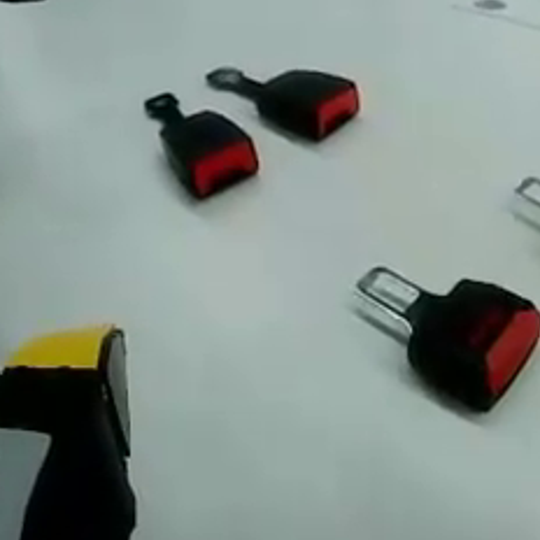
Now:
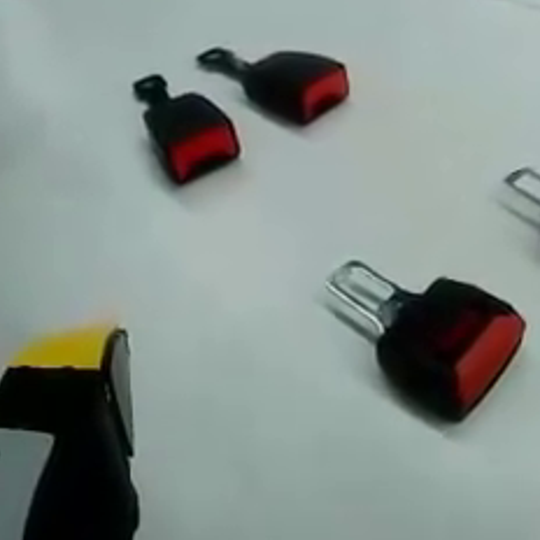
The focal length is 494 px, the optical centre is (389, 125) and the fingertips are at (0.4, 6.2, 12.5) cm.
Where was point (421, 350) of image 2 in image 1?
[453, 345]
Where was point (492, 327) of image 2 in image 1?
[515, 322]
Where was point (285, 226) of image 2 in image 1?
[307, 237]
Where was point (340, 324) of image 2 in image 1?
[369, 327]
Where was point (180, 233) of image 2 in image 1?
[201, 246]
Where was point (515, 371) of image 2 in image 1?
[534, 364]
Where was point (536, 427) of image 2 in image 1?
out of view
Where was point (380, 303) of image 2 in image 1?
[407, 306]
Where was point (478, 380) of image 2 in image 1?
[504, 372]
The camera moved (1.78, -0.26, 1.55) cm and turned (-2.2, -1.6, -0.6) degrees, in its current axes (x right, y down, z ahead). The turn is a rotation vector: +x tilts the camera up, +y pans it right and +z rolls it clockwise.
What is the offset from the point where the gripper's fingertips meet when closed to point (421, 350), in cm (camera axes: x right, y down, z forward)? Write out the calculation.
Match in image 1: (453, 345)
Lens distortion: noticeable, but triangulation still works here
Corrected for the turn = (453, 345) rotated by (2.2, 1.6, 0.6) degrees = (464, 324)
Shift in x = 464 - 421 = 43 px
Pixels from centre = 464 - 389 = 75 px
Depth = (focal length * move right - pixels from centre * move ahead) / shift = (494 * 1.78 - 75 * 1.55) / 43 = (879.32 - 116.25) / 43 = 763.07 / 43 = 17.7 cm
Right of the camera ~ 1.2 cm
Down from the camera ~ 8.7 cm
From the fingertips = (right, down, depth) - fingertips = (1.2, 8.7, 17.7) - (0.4, 6.2, 12.5) = (0.8, 2.5, 5.2) cm
Between the fingers? no
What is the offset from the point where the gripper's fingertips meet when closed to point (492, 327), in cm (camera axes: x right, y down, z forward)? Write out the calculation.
Match in image 1: (515, 322)
Lens distortion: too large to triangulate
Depth by eye ~ 18.7 cm
Right of the camera ~ 4.2 cm
Down from the camera ~ 8.2 cm
From the fingertips = (right, down, depth) - fingertips = (4.2, 8.2, 18.7) - (0.4, 6.2, 12.5) = (3.8, 2.0, 6.2) cm
Between the fingers? no
